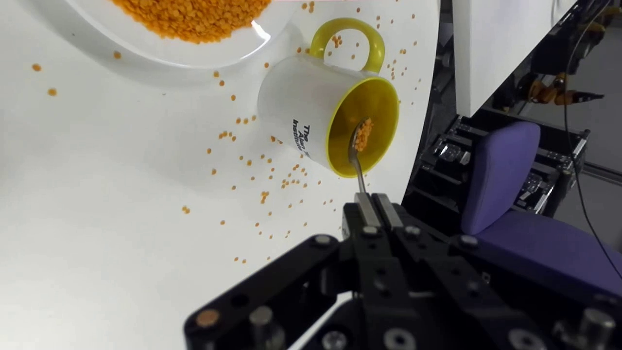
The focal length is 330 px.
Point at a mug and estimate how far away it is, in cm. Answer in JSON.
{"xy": [318, 96], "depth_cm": 24.3}
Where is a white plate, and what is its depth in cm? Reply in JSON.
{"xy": [176, 52], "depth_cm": 22.3}
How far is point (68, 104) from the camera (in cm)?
20.9
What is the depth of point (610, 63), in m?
2.357
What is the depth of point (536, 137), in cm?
140.1
